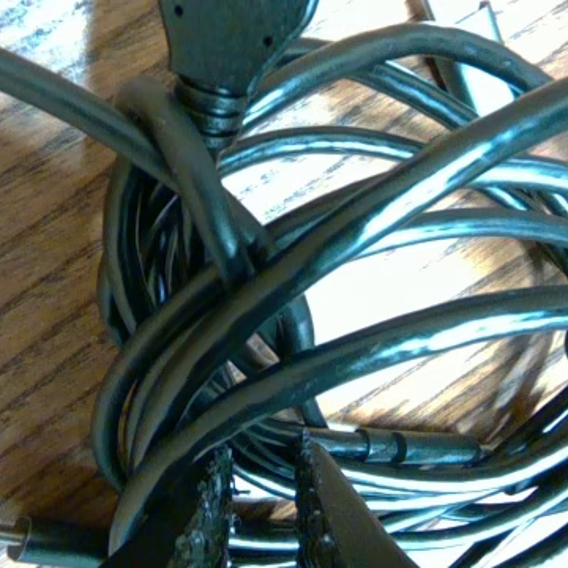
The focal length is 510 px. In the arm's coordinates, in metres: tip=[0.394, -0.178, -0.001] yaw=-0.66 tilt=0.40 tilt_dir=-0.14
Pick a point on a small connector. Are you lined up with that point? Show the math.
Small connector: at (48, 543)
Spot straight below the gripper: (263, 466)
Gap right in the image ≈ -0.038 m
Gap up in the image ≈ -0.009 m
Image right, in the arm's axes = (cos(yaw), sin(yaw)) = (cos(-0.66), sin(-0.66)) = (0.790, -0.613)
Image up, in the arm's axes = (-sin(yaw), cos(yaw)) = (0.613, 0.790)
Move = gap right × image right + gap up × image up = -0.038 × (0.790, -0.613) + (-0.009) × (0.613, 0.790) = (-0.036, 0.016) m
New position = tip + move = (0.394, -0.178) + (-0.036, 0.016) = (0.358, -0.162) m
Distance to move = √((-0.036)² + 0.016²) = 0.039 m
Lined up (within 0.02 m)? 0.039 ≥ 0.02, so no
